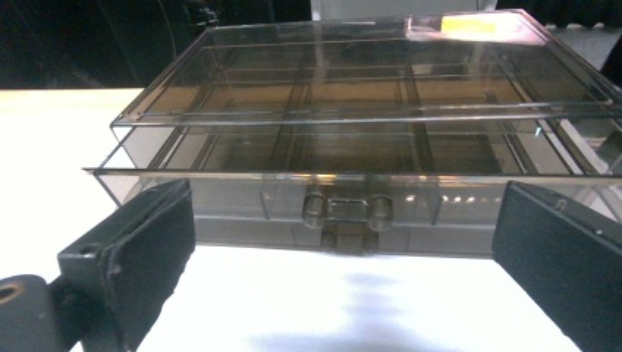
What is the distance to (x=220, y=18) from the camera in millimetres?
1759

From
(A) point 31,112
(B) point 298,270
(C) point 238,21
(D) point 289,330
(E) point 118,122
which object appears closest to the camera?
(E) point 118,122

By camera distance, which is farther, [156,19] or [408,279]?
[156,19]

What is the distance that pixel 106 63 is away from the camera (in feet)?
4.333

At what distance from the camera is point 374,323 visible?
176 mm

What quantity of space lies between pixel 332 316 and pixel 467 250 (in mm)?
90

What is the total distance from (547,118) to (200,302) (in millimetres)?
205

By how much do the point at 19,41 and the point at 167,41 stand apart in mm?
491

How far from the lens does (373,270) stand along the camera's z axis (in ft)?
0.652

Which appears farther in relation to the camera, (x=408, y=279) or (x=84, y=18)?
(x=84, y=18)

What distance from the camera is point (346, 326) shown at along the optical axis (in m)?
0.177

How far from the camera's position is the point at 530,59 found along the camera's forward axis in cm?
19.5

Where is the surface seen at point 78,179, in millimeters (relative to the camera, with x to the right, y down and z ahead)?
(-212, 4, 289)

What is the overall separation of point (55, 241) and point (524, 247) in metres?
0.296

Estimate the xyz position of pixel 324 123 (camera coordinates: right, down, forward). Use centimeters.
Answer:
(0.6, -2.3, 14.1)

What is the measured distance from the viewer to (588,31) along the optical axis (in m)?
1.757

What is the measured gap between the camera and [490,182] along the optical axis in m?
0.148
